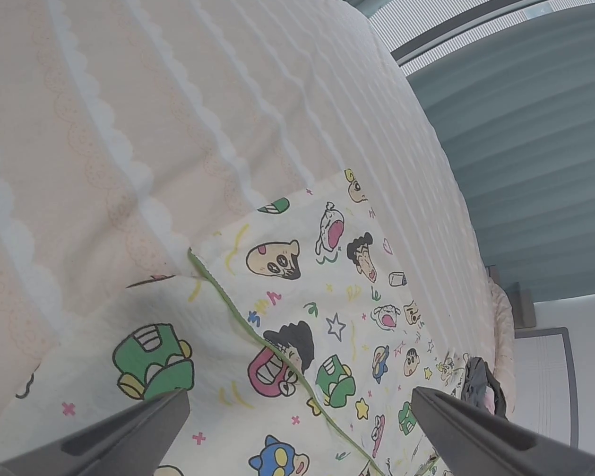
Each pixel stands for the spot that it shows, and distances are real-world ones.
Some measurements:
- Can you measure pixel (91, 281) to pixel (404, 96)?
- That's roughly 94.5 cm.
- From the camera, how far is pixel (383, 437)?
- Roughly 21.7 cm from the viewpoint.
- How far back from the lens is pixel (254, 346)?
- Its depth is about 15.5 cm.
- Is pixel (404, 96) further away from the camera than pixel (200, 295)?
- yes
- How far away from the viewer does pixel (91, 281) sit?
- It's roughly 10.3 cm from the lens.
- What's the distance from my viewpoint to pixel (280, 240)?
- Somewhere near 19.8 cm.
